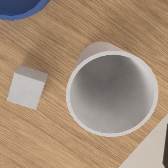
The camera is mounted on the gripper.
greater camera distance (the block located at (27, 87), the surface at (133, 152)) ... the surface at (133, 152)
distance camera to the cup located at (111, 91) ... 11.4 inches
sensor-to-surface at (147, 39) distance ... 12.2 inches
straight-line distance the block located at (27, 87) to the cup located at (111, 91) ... 3.6 inches
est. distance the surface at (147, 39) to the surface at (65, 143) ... 6.5 inches
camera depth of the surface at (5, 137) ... 13.6 inches
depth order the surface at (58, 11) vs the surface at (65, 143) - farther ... the surface at (65, 143)
